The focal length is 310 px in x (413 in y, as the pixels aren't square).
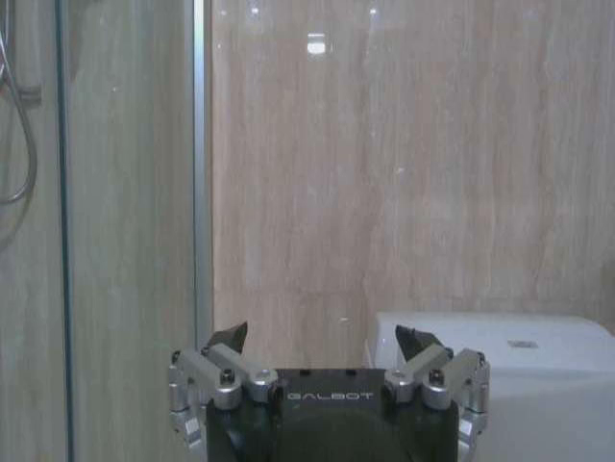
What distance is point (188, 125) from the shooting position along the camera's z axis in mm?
731

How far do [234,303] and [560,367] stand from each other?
0.628 meters

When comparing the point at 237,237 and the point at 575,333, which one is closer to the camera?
the point at 575,333

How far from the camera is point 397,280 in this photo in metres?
0.729

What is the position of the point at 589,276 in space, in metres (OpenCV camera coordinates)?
(0.639, 0.064, 0.704)

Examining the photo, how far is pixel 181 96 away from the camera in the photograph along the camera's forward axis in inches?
28.78

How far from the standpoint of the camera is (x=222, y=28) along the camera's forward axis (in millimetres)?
746

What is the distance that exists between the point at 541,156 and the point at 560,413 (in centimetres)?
48.2

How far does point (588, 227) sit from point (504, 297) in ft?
0.738

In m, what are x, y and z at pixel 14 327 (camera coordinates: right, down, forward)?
(-0.733, 0.165, 0.774)

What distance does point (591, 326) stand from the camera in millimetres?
552

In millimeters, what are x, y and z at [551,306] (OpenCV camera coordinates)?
(555, 116, 708)

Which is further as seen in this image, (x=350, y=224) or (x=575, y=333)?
(x=350, y=224)

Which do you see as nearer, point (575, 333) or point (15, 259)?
point (575, 333)

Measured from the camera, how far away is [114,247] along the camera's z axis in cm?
75.1

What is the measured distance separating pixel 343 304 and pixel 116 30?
2.415 feet

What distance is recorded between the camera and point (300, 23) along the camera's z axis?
29.13 inches

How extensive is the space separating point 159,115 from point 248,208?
0.265 m

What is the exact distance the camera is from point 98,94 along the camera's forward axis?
2.451ft

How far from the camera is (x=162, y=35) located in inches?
29.08

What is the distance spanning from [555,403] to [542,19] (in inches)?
25.79
